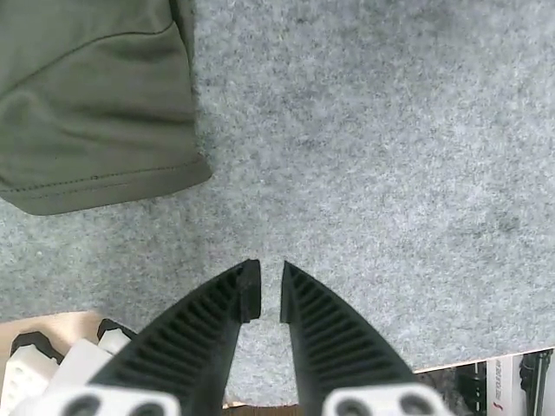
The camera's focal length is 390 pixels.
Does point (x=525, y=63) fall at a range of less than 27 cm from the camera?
Yes.

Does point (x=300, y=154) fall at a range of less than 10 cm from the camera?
No.

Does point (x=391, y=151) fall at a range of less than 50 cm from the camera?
Yes.

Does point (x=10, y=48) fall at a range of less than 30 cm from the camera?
Yes.

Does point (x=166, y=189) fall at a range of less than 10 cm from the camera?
No.

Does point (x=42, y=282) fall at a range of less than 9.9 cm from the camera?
No.

